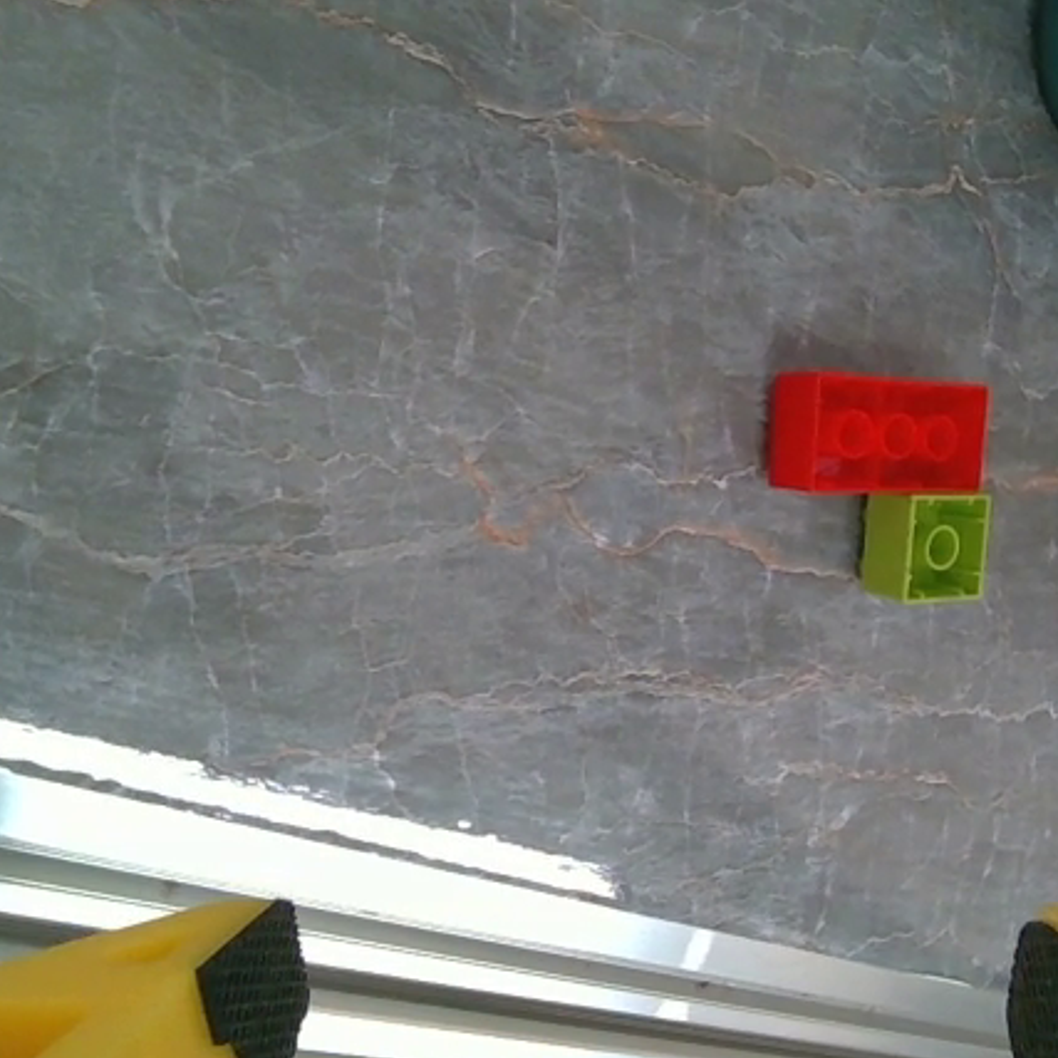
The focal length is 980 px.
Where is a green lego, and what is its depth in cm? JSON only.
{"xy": [922, 553], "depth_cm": 28.4}
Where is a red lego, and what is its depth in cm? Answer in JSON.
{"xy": [851, 434], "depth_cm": 26.6}
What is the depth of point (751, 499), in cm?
27.8
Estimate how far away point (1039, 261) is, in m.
0.32
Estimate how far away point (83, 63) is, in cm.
18.7
